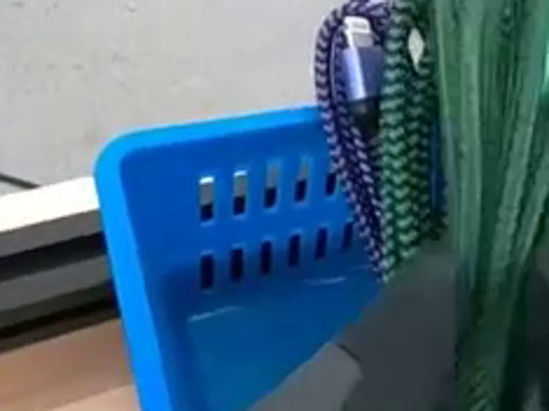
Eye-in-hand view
What is the depth value of the point at x=265, y=288?
Answer:
around 0.19 meters
Distance of the point at x=8, y=218 relative to the point at x=522, y=141?
Answer:
around 0.13 meters
Does the point at x=522, y=141 appear closer to the camera than the point at x=75, y=57 in this picture?
Answer:
yes
